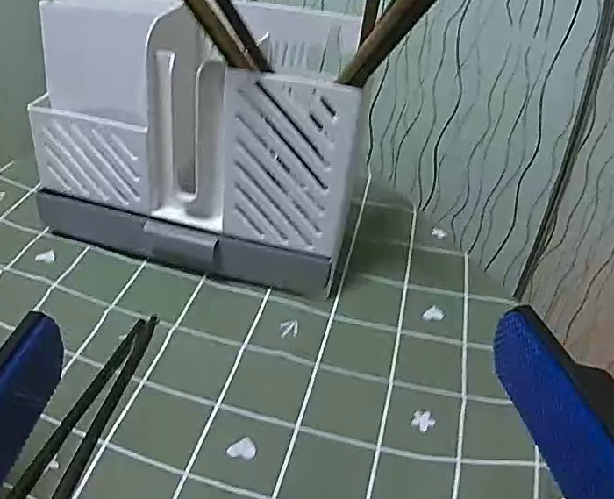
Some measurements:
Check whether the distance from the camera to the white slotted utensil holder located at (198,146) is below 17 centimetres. no
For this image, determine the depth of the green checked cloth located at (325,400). roughly 32.2 centimetres
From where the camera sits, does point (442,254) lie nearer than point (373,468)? no
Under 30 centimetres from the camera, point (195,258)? no
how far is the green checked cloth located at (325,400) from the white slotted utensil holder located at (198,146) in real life roughly 17.9 centimetres
